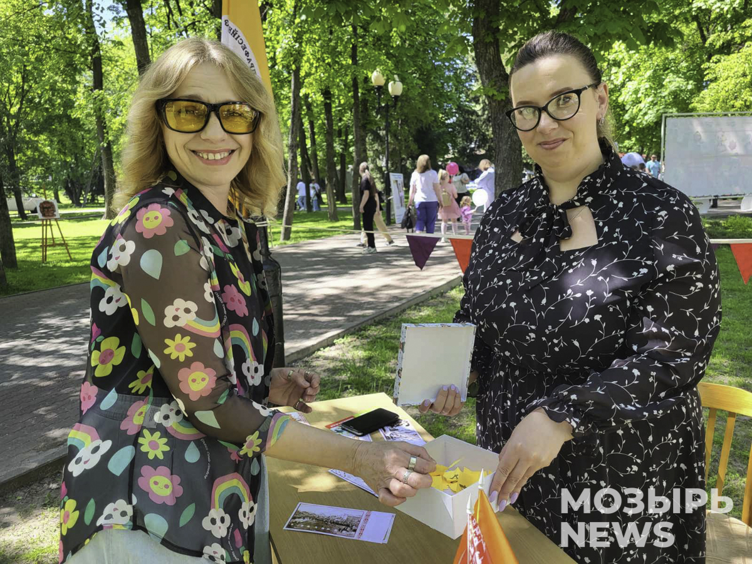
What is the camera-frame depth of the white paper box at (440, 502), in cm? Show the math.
Edges: (468, 443), (429, 527)
Real size across the line of sight: about 23.7 cm
Apparent size = sqrt((468 - 429)^2 + (527 - 443)^2) = 93 px
Focal length: about 570 px
Distance from the camera = focal length * real size / apparent size = 570 * 23.7 / 93 = 145.3 cm
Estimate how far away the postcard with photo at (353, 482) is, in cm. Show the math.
Edges: (328, 470), (377, 494)
Real size across the line of sight: about 20.5 cm
Apparent size = sqrt((377 - 328)^2 + (494 - 470)^2) = 55 px
Distance from the camera = focal length * real size / apparent size = 570 * 20.5 / 55 = 212.5 cm
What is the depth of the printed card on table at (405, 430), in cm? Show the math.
Edges: (379, 431), (423, 439)
Real size across the line of sight: about 19.3 cm
Apparent size = sqrt((423 - 379)^2 + (439 - 431)^2) = 45 px
Distance from the camera = focal length * real size / apparent size = 570 * 19.3 / 45 = 244.5 cm
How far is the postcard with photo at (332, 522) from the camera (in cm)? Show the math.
Edges: (291, 514), (391, 529)
Real size across the line of sight: about 33.3 cm
Apparent size = sqrt((391 - 291)^2 + (529 - 514)^2) = 101 px
Distance from the camera = focal length * real size / apparent size = 570 * 33.3 / 101 = 187.9 cm
